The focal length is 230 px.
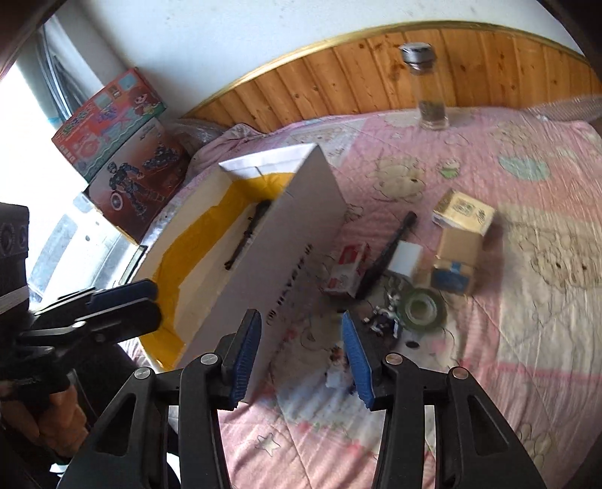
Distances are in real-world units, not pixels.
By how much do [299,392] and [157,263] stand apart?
0.29 meters

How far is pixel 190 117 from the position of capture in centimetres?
75.5

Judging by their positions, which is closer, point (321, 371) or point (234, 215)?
point (321, 371)

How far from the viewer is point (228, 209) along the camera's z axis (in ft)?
1.38

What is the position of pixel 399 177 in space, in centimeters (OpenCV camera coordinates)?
(15.7, -12.3, 33.2)

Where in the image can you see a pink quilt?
(527, 262)

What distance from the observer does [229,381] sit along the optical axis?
0.07 m

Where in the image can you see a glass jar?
[429,89]

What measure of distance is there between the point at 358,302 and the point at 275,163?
0.726 feet

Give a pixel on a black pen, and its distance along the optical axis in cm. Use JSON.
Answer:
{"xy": [391, 248], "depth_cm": 25.9}

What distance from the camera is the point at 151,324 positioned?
0.10 m

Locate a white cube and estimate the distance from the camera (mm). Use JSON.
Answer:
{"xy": [406, 260], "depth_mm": 231}

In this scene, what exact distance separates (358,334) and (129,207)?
3.016ft

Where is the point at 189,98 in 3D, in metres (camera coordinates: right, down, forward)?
(-0.435, -0.611, 0.677)

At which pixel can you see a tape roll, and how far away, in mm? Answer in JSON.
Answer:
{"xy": [420, 308], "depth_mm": 207}

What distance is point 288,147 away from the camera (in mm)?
282

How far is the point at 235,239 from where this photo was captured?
0.42 m

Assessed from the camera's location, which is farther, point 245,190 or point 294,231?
point 245,190

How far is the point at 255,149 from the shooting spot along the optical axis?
0.68 metres

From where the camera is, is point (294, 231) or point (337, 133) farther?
point (337, 133)

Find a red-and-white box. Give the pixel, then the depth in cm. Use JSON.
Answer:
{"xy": [348, 268], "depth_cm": 25.5}

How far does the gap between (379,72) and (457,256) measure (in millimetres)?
504

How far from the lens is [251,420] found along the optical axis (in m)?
0.21
